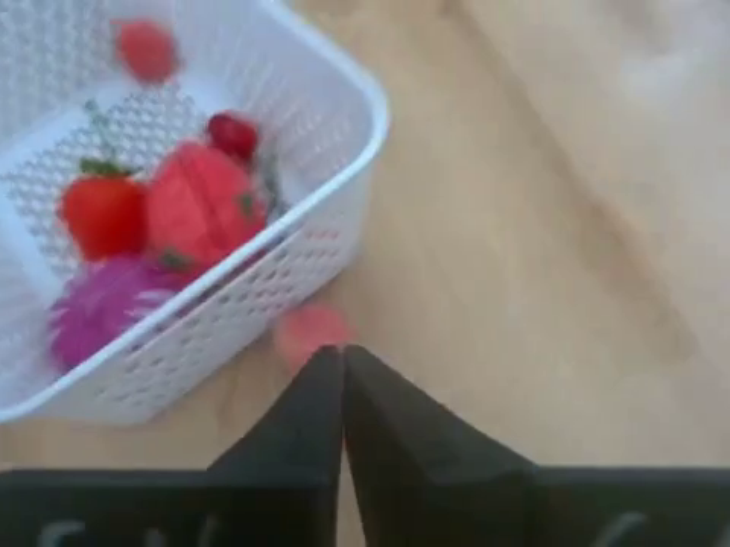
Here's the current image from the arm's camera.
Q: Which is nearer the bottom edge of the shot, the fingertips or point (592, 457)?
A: point (592, 457)
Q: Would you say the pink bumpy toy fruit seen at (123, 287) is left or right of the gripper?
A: left
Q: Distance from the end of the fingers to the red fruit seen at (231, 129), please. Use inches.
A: roughly 5.8in
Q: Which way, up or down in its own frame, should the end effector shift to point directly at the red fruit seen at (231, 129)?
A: up
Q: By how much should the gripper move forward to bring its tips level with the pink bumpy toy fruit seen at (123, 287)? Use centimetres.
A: roughly 7.6cm
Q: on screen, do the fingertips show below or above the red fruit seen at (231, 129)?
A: below
